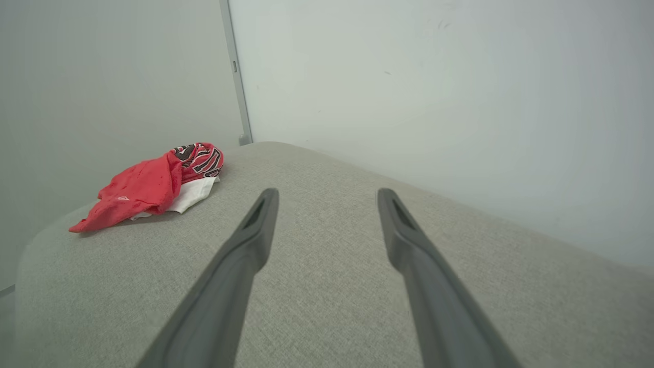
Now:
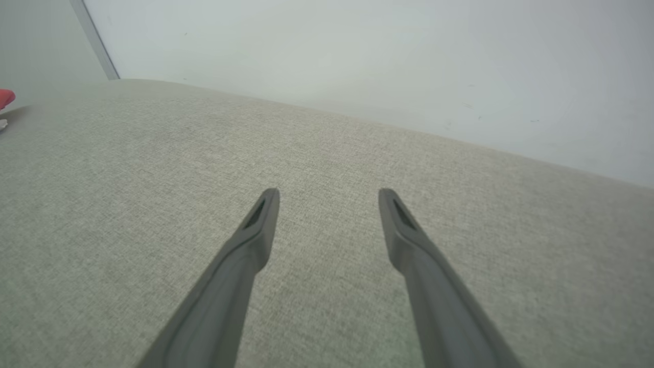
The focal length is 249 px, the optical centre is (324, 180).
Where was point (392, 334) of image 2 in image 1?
out of view
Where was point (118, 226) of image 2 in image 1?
[345, 282]
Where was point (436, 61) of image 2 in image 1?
[547, 167]
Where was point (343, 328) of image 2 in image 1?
out of view
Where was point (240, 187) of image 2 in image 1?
hidden
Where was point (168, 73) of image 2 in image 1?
[293, 134]
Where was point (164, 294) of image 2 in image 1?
[396, 337]
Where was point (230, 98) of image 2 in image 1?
[369, 178]
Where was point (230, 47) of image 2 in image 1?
[355, 126]
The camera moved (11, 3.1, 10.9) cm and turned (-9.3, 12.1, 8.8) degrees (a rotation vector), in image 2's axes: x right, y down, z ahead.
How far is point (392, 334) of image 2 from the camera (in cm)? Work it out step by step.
Match in image 1: out of view, so can't triangulate
Estimated depth ~ 10.7 cm
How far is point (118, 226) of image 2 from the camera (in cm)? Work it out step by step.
Match in image 1: (345, 282)
Lens distortion: small
With the camera's turn undone = (345, 282) rotated by (9.3, -12.1, -8.8) degrees = (304, 237)
Disparity in x = 304 - 118 = 186 px
Pixels from centre = 304 - 324 = -20 px
Depth = (focal length * move right - pixels from centre * move ahead) / disparity = (249 * 11 - (-20) * 10.9) / 186 = (2739 - (-218)) / 186 = 2957 / 186 = 15.9 cm
